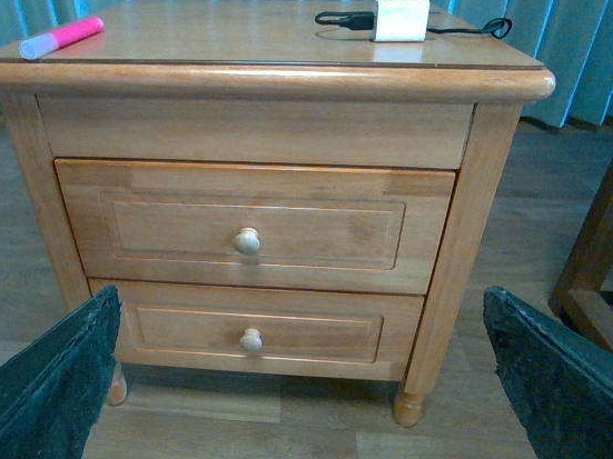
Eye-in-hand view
**how far sideways is the round knob at (246,241) from the tool tip
Answer in cm. Tell me briefly.**
2.0 cm left or so.

**how far sideways is the drawer at (322,228) from the tool tip
Answer in cm. Tell me briefly.**
5.3 cm right or so.

**how far sideways is the white charger block at (402,17) from the tool tip
Answer in cm. Tell me briefly.**
12.3 cm right or so.

**how far sideways is the pink marker at (46,42) from the tool tip
Answer in cm. Tell me briefly.**
19.7 cm left or so.

**Distance from the jaw tips to the round knob at (246,241) along the approach axis? Answer in cm. Tell me briefly.**
27.2 cm.

